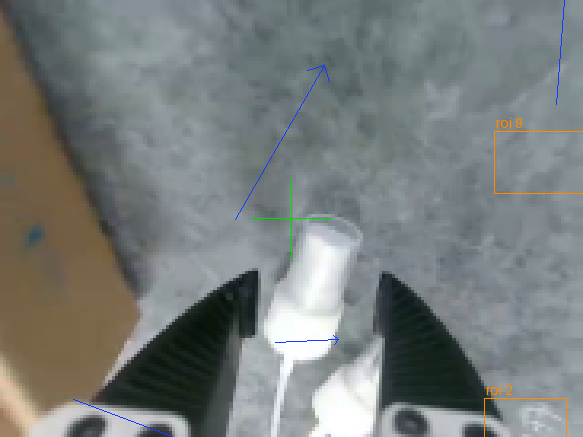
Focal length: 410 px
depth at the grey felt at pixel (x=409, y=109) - 4.6 inches
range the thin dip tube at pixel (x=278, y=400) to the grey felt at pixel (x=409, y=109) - 4.9 inches
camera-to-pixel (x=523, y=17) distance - 4.1 inches
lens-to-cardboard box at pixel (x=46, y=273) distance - 4.2 inches
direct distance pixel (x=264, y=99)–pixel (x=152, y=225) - 2.2 inches
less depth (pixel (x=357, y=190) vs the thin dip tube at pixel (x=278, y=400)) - Pixel (x=357, y=190)
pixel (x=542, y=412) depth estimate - 6.5 inches
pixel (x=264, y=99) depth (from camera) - 4.6 inches
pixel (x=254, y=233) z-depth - 5.3 inches
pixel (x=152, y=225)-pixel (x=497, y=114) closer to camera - Pixel (x=497, y=114)
